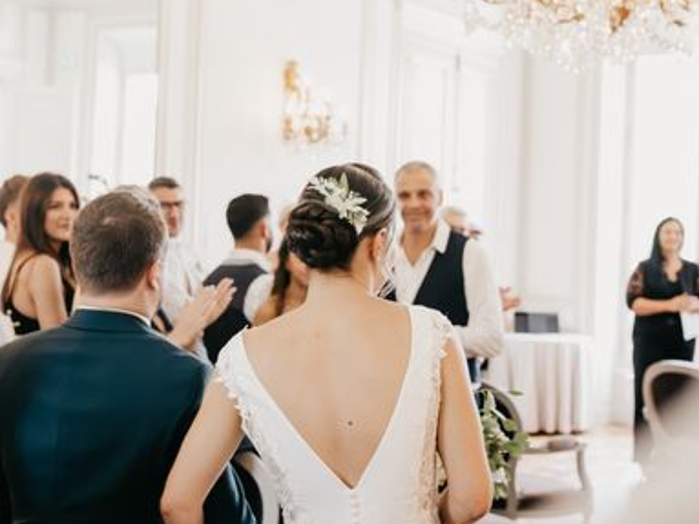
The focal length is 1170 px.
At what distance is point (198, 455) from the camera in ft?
7.29

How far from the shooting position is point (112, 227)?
7.91ft

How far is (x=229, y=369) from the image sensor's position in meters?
2.28

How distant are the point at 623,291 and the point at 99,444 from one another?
9.51 m

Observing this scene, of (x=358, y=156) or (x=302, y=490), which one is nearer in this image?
(x=302, y=490)

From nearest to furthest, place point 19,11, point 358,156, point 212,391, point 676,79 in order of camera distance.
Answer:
point 212,391 < point 19,11 < point 358,156 < point 676,79

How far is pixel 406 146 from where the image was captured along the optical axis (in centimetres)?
936

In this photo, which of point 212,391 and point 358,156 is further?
point 358,156

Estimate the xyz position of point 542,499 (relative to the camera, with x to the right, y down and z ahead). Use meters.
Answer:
(0.82, 1.01, 5.04)

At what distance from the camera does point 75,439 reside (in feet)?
7.34

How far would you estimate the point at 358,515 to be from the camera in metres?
2.29

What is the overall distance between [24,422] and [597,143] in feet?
30.9

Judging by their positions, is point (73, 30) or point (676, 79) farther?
point (676, 79)

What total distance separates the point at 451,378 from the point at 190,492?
56cm

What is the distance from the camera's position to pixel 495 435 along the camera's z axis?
3424 millimetres

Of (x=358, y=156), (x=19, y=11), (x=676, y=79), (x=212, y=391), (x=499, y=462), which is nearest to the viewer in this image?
(x=212, y=391)

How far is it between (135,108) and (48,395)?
4774 mm

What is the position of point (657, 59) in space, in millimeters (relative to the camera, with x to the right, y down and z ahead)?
(2908, -1914, 11181)

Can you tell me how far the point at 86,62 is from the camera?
21.7ft

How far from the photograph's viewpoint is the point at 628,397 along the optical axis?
11085mm

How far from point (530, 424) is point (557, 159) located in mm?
2859

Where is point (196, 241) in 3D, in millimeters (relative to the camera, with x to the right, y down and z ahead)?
(-948, -124, 7199)

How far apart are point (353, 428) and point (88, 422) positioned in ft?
1.68
